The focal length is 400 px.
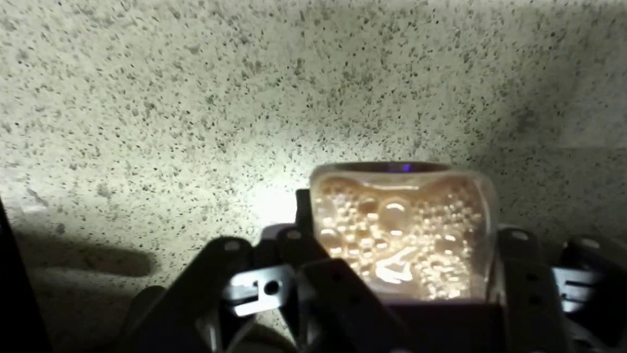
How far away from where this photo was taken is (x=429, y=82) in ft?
1.031

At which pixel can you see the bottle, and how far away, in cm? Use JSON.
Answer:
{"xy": [396, 224], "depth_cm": 13.3}

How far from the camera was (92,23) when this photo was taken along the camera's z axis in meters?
0.289

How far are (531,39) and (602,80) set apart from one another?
0.231 feet

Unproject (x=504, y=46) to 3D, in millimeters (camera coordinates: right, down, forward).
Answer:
(145, -99, 306)

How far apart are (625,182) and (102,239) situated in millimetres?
467

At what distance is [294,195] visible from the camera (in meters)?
0.346

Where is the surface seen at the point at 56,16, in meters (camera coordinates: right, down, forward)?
(-0.186, -0.116, 0.286)

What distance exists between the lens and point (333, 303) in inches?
3.46

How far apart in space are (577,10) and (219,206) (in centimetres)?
32.0

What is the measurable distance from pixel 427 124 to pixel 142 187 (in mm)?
245

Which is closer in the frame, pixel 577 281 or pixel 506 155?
pixel 577 281

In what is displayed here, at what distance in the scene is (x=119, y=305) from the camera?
384mm

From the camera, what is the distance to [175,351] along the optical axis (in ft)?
0.261

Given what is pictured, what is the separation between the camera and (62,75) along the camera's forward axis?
0.988 feet

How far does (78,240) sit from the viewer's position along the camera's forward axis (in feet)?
1.165

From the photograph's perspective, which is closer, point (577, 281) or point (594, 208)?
point (577, 281)

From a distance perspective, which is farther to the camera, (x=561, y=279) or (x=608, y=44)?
(x=608, y=44)
